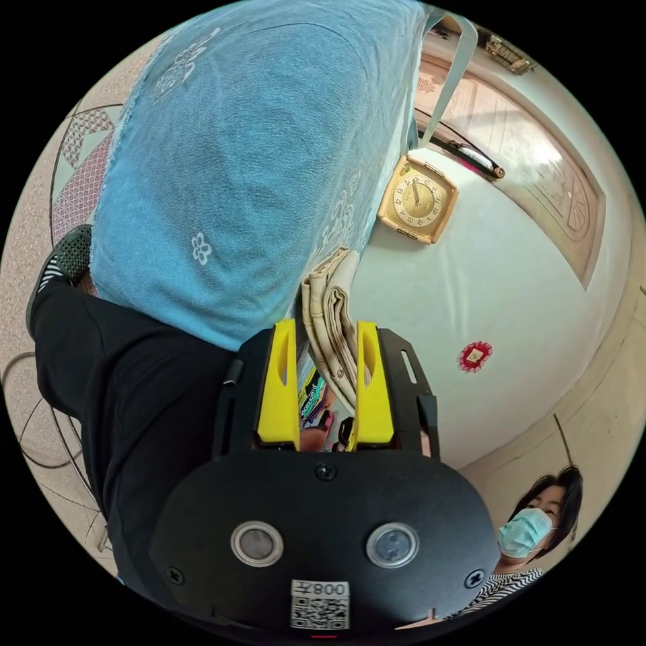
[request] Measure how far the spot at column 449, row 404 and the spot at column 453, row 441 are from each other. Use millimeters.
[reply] Close to 968 mm.
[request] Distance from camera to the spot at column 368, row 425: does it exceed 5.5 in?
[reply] no
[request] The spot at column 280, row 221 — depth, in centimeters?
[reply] Its depth is about 16.1 cm.
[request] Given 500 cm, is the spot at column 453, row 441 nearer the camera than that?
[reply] yes
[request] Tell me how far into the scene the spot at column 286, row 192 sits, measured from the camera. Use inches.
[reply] The depth is 5.6 in.
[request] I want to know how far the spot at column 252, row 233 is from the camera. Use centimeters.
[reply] 15.4 cm, roughly.
